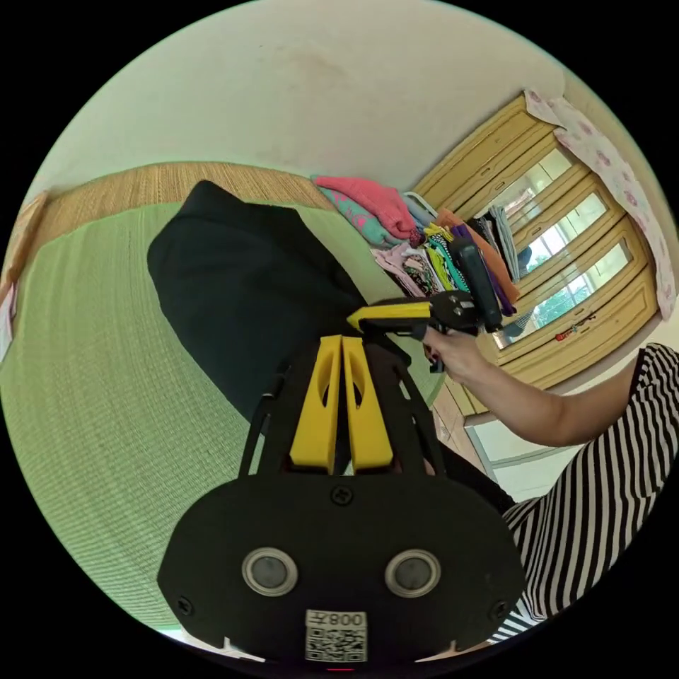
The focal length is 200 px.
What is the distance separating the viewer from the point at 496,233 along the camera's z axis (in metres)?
0.800

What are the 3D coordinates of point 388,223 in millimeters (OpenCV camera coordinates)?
(186, -484, 693)

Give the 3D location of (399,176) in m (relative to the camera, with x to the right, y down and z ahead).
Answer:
(0.403, -1.186, 1.062)

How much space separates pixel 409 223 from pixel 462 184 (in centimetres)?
85.7

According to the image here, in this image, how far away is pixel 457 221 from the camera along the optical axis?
568 mm

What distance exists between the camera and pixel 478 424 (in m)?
1.542

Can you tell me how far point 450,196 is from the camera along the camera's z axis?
1.057 m

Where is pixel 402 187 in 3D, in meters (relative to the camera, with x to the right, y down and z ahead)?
(0.458, -1.190, 1.174)

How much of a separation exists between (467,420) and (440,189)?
203.1cm

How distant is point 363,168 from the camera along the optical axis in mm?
894

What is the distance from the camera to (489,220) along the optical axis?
2.626 feet

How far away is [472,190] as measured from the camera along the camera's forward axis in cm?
94.7

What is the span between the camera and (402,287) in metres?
0.662

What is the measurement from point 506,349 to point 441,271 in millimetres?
1028

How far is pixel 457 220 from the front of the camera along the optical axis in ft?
1.870
